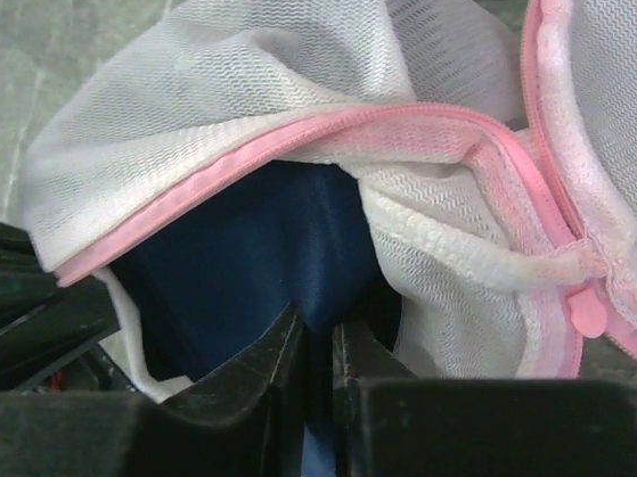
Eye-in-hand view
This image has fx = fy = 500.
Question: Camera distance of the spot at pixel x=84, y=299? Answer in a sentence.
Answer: The spot at pixel x=84, y=299 is at a depth of 18.2 centimeters.

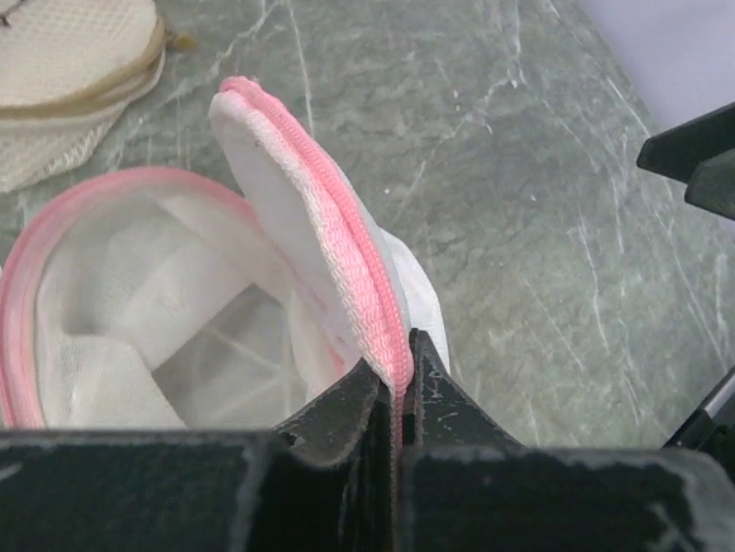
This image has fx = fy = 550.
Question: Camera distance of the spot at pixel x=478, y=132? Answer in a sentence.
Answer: The spot at pixel x=478, y=132 is at a depth of 43.0 centimeters.

